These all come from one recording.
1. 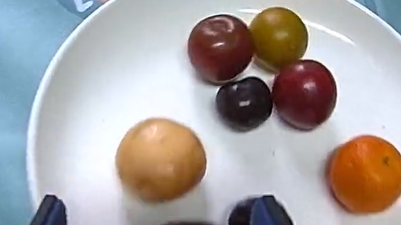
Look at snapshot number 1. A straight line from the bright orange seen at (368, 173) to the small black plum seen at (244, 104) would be 7.8 cm long.
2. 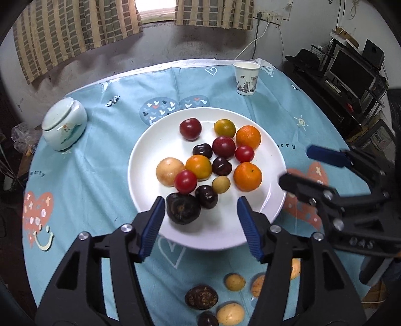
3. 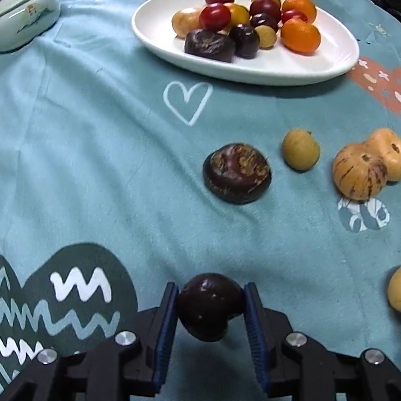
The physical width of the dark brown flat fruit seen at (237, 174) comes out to 4.0 cm.
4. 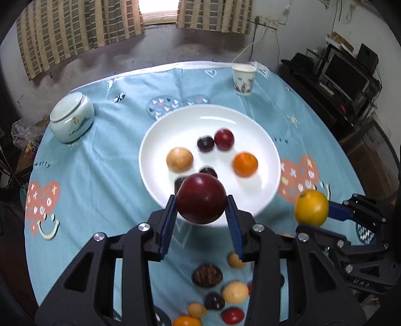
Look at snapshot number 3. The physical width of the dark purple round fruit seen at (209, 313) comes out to 2.5 cm.
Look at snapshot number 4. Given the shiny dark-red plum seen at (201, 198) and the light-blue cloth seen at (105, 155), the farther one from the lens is the light-blue cloth.
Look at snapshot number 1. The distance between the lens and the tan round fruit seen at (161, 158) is 20.8 cm.
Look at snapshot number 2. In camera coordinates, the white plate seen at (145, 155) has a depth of 24.7 cm.
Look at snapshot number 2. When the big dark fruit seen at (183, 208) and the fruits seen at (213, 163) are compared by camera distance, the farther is the fruits.
